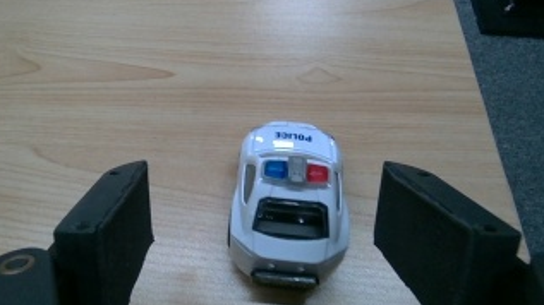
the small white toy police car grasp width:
0.039 m.
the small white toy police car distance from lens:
0.119 m.
